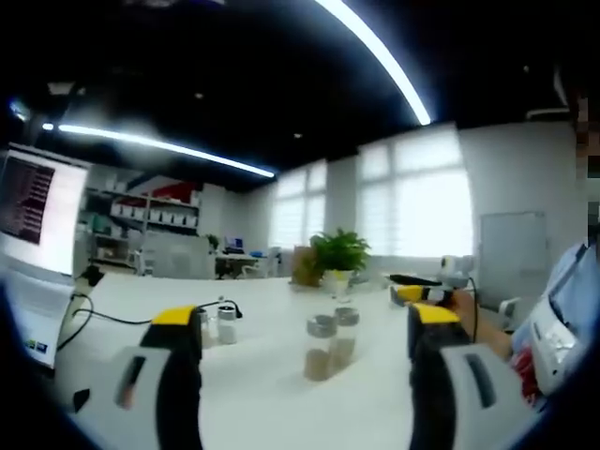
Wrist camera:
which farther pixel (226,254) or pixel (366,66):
pixel (226,254)
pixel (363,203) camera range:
9.5 feet
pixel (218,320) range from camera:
1.3 feet
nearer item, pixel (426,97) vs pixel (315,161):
pixel (426,97)
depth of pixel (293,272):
4.1 feet
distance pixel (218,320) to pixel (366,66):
7.8 feet
